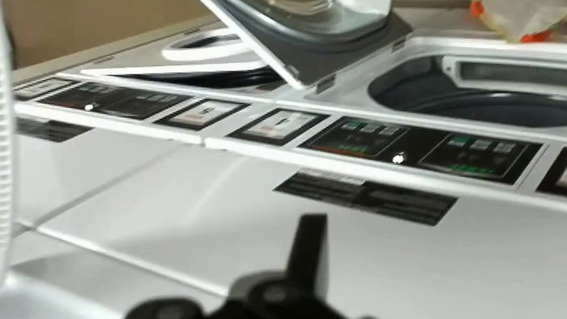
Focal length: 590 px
Find the depth of the surface at (243, 241). Measure in mm. Digits only. 669
Estimate the depth separation of the surface at (161, 61) relative to the surface at (433, 294). Measure in mm. Digits only. 888
What's the front-to-back distance from the surface at (418, 252) to the surface at (478, 57), relative to the camera in mm? Digits only. 602
In this picture, how far from the camera is the surface at (434, 139) in mm? Digits only. 844
Is the surface at (446, 52) less than 760 millimeters from the camera? no
